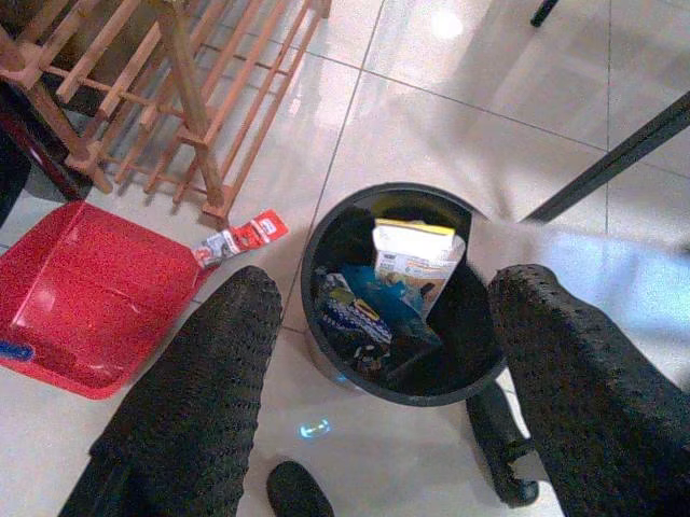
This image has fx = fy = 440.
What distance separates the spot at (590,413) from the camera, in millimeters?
65
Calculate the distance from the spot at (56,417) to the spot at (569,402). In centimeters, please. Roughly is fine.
70
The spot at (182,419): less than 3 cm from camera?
No
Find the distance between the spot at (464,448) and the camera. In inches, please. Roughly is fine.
26
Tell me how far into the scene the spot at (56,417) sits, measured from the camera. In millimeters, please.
592
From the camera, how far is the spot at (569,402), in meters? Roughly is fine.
0.07
